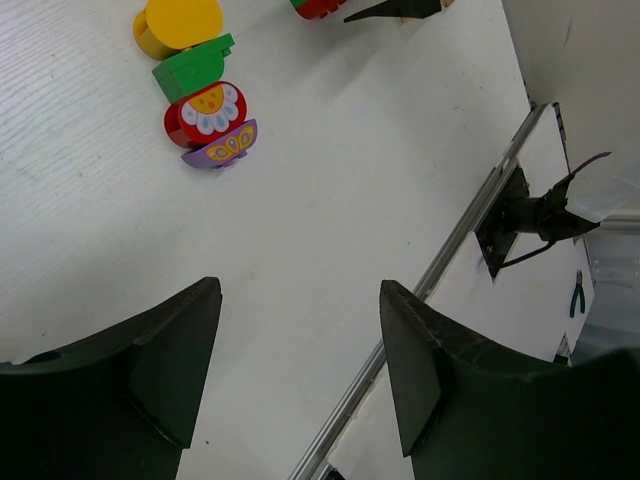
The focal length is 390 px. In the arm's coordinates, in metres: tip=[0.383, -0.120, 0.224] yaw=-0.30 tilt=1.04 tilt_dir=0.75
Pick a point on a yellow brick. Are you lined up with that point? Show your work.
Yellow brick: pixel (177, 22)
Going straight down, the gripper lands at: (136, 256)
Gap right in the picture ≈ 0.021 m
Gap up in the picture ≈ 0.177 m
Picture right, in the arm's axes = (cos(yaw), sin(yaw)) = (cos(-0.30), sin(-0.30)) = (0.955, -0.296)
Picture up, in the arm's axes = (-sin(yaw), cos(yaw)) = (0.296, 0.955)
Move = gap right * picture right + gap up * picture up = 0.021 * (0.955, -0.296) + 0.177 * (0.296, 0.955) = (0.072, 0.163) m
New position = tip + move = (0.383, -0.120) + (0.072, 0.163) = (0.455, 0.043) m
Length of the move = sqrt(0.072^2 + 0.163^2) = 0.178 m
Lined up (within 0.02 m)? 0.178 >= 0.02, so no
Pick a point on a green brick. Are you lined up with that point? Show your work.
Green brick: pixel (191, 68)
Going straight down, the gripper lands at: (136, 256)
Gap right in the picture ≈ 0.031 m
Gap up in the picture ≈ 0.146 m
Picture right, in the arm's axes = (cos(yaw), sin(yaw)) = (cos(-0.30), sin(-0.30)) = (0.955, -0.296)
Picture up, in the arm's axes = (-sin(yaw), cos(yaw)) = (0.296, 0.955)
Move = gap right * picture right + gap up * picture up = 0.031 * (0.955, -0.296) + 0.146 * (0.296, 0.955) = (0.073, 0.130) m
New position = tip + move = (0.383, -0.120) + (0.073, 0.130) = (0.456, 0.010) m
Length of the move = sqrt(0.073^2 + 0.130^2) = 0.149 m
Lined up (within 0.02 m)? 0.149 >= 0.02, so no
